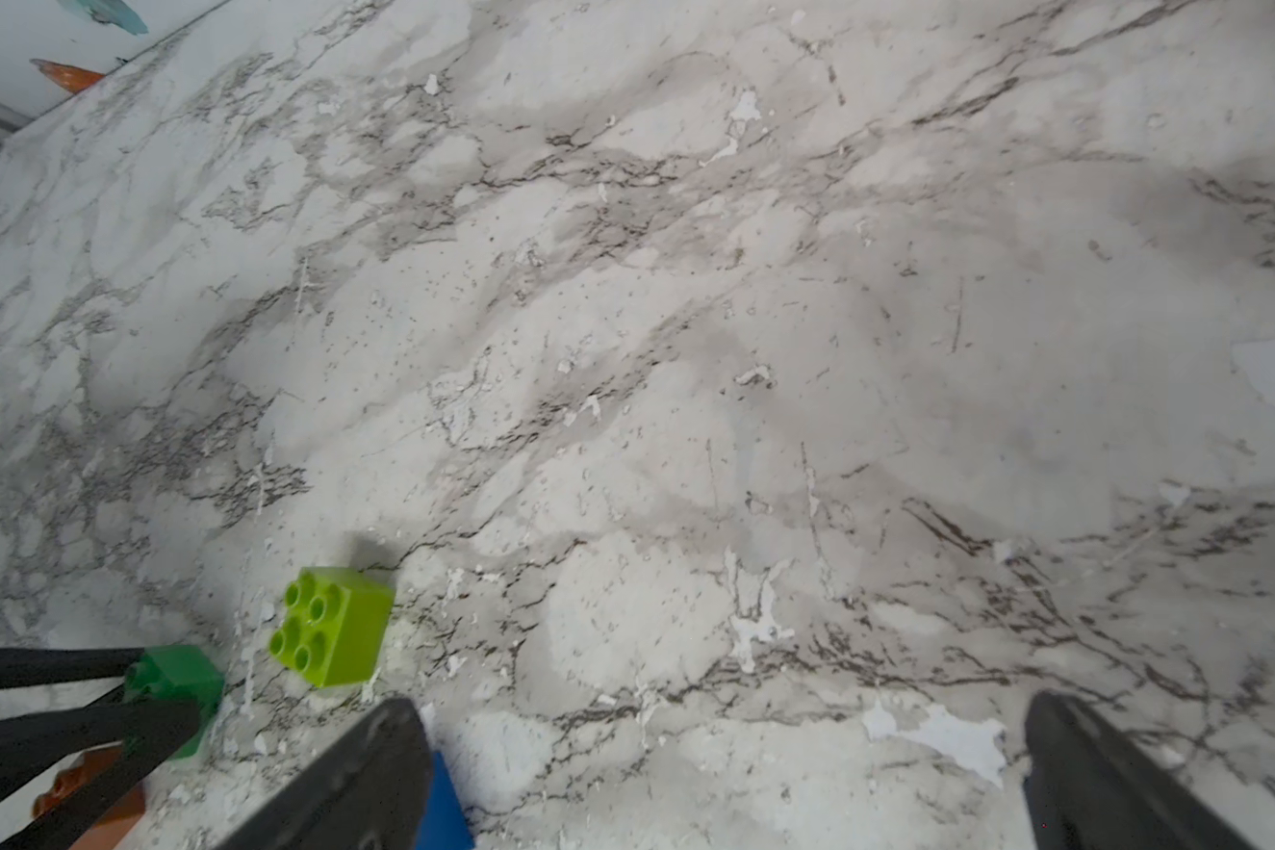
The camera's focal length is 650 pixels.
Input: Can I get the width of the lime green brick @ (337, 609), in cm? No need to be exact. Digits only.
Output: 4
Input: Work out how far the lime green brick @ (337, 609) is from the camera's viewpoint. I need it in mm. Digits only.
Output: 229
